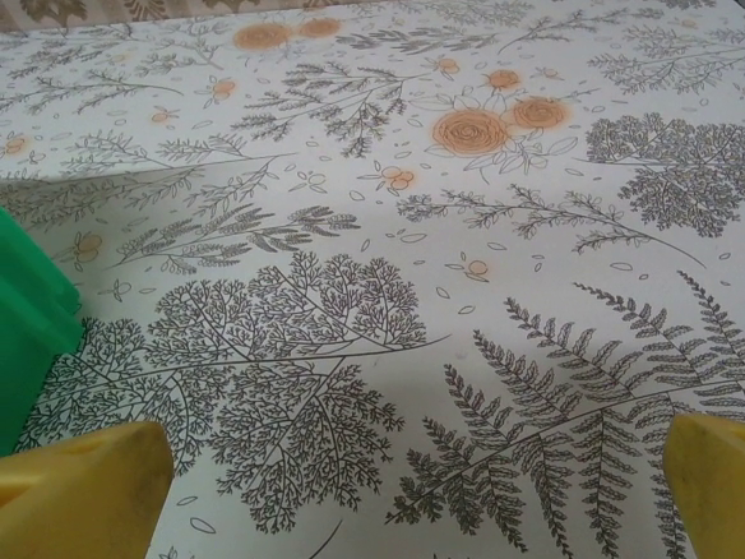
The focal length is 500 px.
The forward offset of the green container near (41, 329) from the gripper's fingertips along the gripper's pointing direction is 3 in.
In this image, the green container sits on the gripper's left.
